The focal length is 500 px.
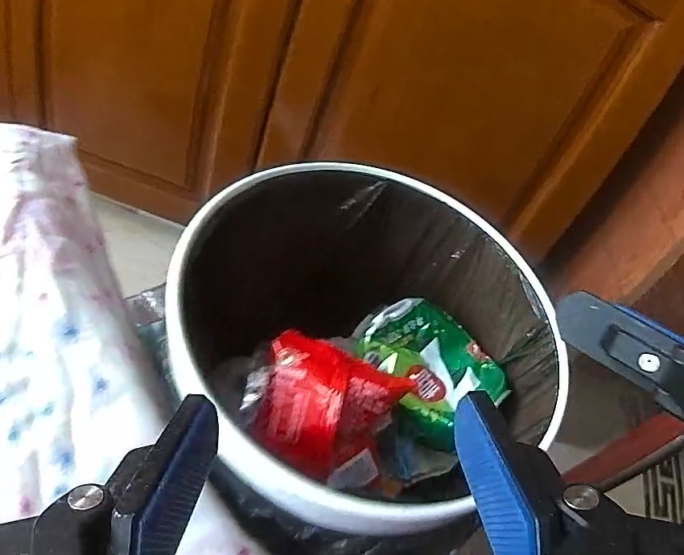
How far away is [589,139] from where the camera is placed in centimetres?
55.2

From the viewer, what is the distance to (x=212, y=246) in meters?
0.23

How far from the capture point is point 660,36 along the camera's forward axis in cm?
43.3

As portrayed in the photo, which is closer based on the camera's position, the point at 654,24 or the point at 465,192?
the point at 654,24

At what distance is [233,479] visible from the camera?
0.588 ft

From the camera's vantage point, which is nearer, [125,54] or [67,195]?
[67,195]

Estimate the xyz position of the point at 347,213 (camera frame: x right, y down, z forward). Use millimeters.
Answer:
(3, -39, 299)

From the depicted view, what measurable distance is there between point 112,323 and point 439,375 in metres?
0.18

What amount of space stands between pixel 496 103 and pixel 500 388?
408mm

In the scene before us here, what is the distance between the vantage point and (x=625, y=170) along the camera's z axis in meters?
0.64

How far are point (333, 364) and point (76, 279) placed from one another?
13.0cm

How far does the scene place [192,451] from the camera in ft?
0.31

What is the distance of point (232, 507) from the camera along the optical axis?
0.18m

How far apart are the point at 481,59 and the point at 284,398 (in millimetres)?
472

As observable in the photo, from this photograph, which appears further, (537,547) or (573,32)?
(573,32)

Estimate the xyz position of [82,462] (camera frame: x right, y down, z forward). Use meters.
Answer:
(-0.096, 0.069, 0.158)

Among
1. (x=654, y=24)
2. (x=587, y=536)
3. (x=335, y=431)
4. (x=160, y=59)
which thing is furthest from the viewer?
(x=160, y=59)

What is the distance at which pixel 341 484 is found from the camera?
0.22 meters

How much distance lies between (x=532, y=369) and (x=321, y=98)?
46.0 cm

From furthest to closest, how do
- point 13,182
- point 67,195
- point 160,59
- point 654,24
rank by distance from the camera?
point 160,59, point 654,24, point 67,195, point 13,182

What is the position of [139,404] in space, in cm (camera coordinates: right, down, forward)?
(-8.2, 5.2, 18.6)

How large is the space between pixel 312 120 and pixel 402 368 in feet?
1.47

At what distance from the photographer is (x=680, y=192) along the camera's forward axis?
20.34 inches
